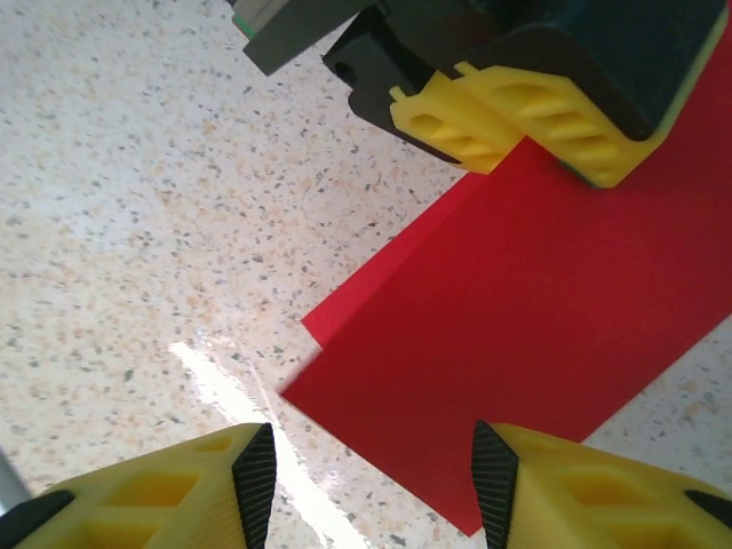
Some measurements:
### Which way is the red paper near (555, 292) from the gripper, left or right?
right

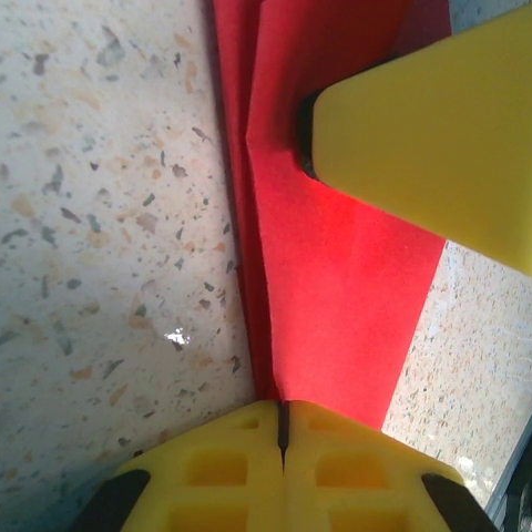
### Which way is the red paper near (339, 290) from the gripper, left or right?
right

